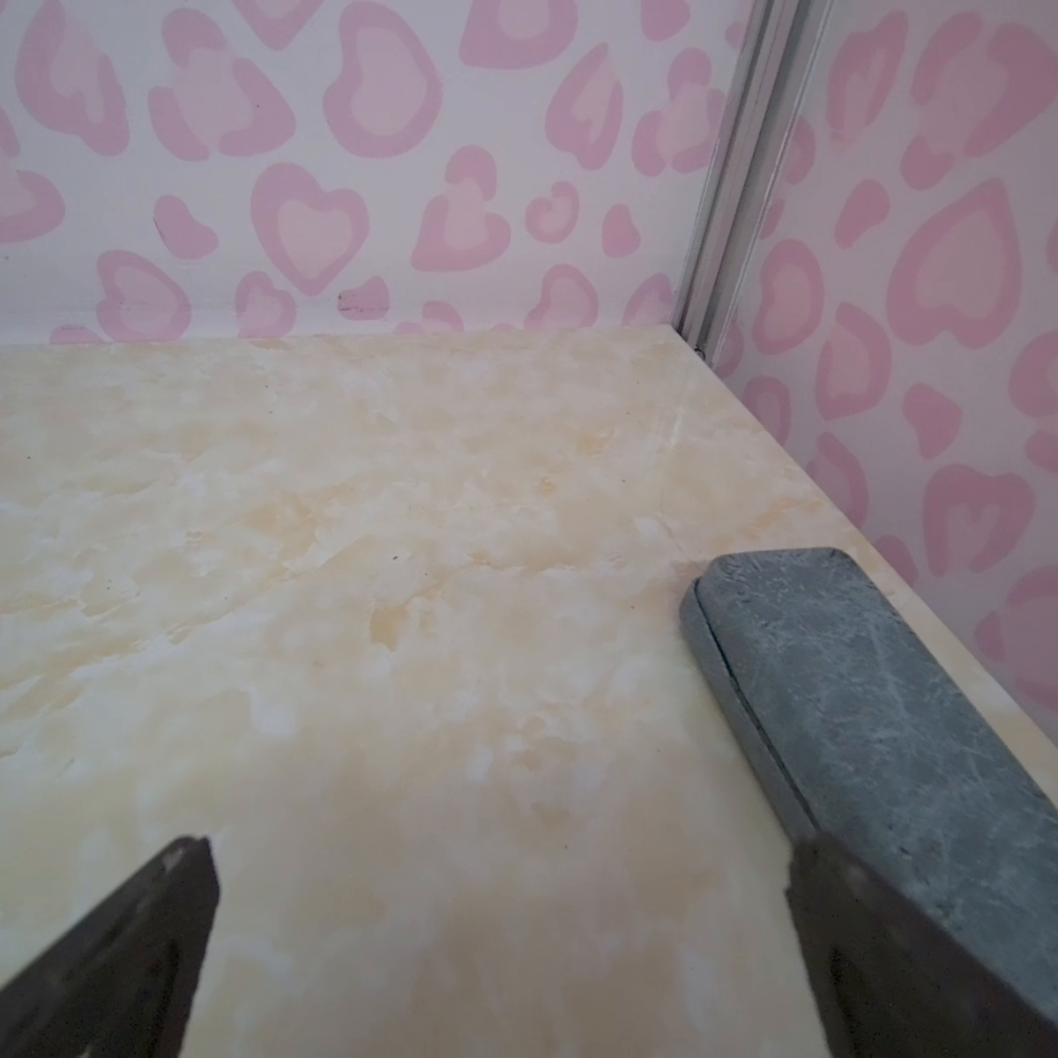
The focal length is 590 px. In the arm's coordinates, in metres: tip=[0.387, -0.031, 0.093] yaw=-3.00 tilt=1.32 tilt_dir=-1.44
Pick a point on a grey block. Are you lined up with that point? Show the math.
Grey block: at (876, 755)
Spot straight below the gripper: (473, 1016)
Gap right in the image: about 0.117 m
Gap up in the image: about 0.052 m
Image right, in the arm's axes = (cos(yaw), sin(yaw)) = (cos(-3.00), sin(-3.00)) = (-0.990, -0.141)
Image up, in the arm's axes = (-sin(yaw), cos(yaw)) = (0.141, -0.990)
Move = gap right * image right + gap up * image up = 0.117 * (-0.990, -0.141) + 0.052 * (0.141, -0.990) = (-0.108, -0.068) m
Goal = tip + move = (0.387, -0.031) + (-0.108, -0.068) = (0.279, -0.099) m
Distance to move = sqrt((-0.108)^2 + (-0.068)^2) = 0.128 m
Lined up (within 0.02 m)? 0.128 >= 0.02, so no
